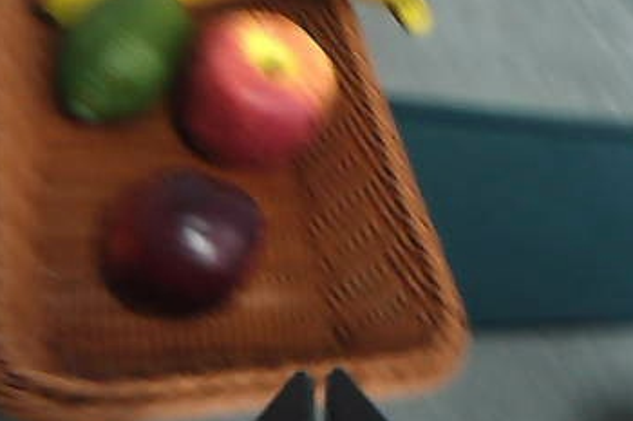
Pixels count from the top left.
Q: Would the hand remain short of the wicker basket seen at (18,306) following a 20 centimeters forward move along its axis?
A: No
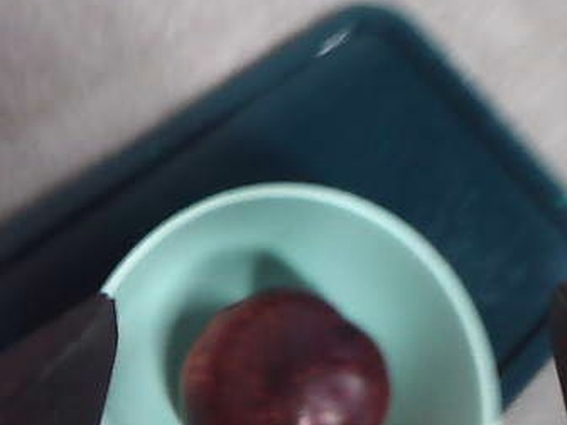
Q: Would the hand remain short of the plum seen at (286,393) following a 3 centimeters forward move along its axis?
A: Yes
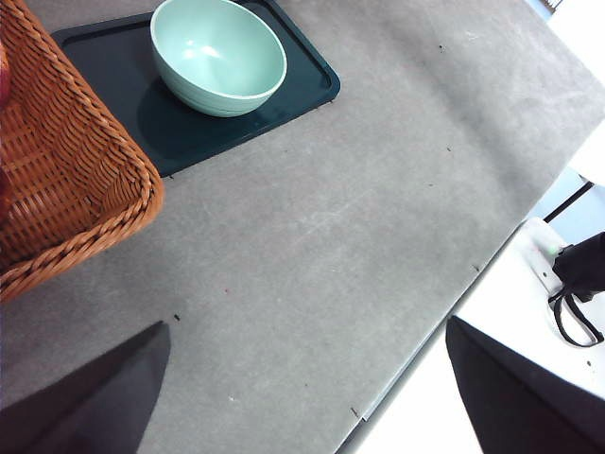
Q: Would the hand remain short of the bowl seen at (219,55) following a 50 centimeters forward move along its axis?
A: No
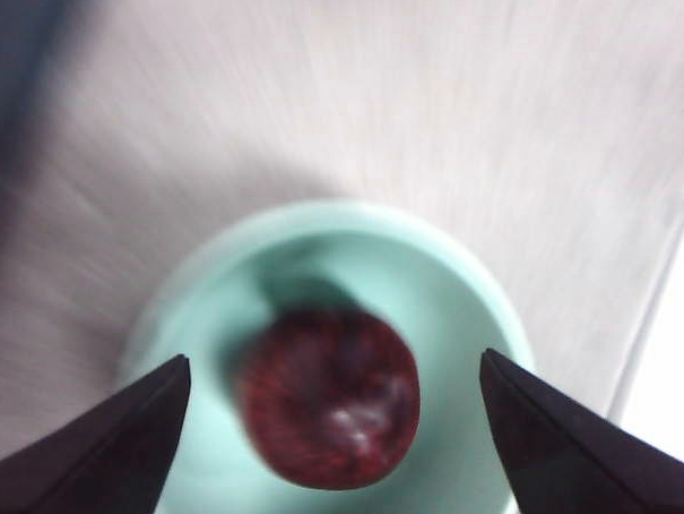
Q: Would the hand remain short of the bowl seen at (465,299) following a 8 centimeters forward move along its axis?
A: No
